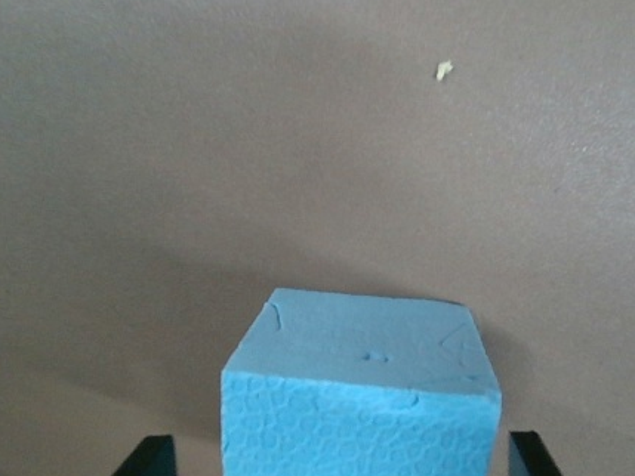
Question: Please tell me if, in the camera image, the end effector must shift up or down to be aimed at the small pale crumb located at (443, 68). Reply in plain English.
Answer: Direction: up.

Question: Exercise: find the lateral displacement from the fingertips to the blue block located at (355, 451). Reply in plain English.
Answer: From here, 5 mm right.

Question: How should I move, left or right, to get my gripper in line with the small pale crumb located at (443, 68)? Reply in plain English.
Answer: Confirmed: right.

